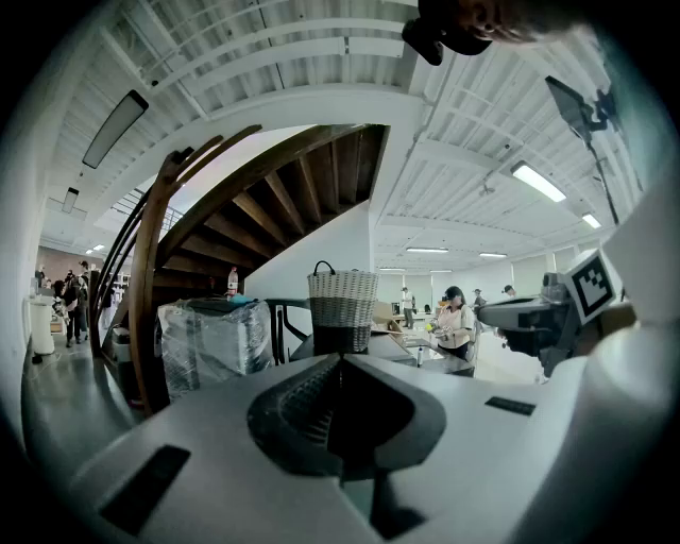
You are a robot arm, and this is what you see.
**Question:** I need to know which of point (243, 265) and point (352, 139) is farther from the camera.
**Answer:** point (243, 265)

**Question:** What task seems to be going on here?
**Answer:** No clear task can be made out, though people are standing and working around the room.

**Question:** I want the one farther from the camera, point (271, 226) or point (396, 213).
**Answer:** point (396, 213)

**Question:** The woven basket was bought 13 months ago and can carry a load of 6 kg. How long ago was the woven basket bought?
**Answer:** 13 months ago

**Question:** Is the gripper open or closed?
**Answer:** It isn't clear from this view whether the gripper is open or closed.

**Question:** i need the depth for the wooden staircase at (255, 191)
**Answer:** 1.12 m

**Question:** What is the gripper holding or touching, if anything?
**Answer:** The gripper doesn't appear to be holding anything that can be clearly seen.

